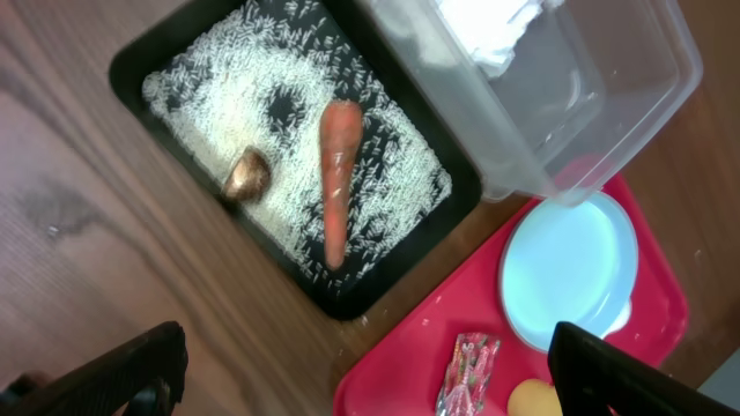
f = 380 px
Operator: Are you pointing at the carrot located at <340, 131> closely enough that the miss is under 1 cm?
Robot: No.
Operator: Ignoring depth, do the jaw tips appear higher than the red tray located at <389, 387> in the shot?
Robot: Yes.
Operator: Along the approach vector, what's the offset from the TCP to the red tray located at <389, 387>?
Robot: About 7.6 in, forward only.
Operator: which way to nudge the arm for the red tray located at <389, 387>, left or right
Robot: Easy: right.
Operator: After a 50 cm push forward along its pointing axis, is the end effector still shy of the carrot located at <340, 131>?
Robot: No.
